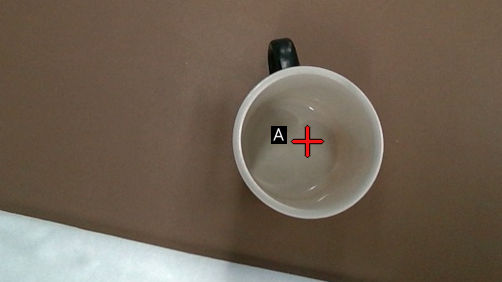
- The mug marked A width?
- 9.7 cm
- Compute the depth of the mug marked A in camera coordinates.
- 31.8 cm
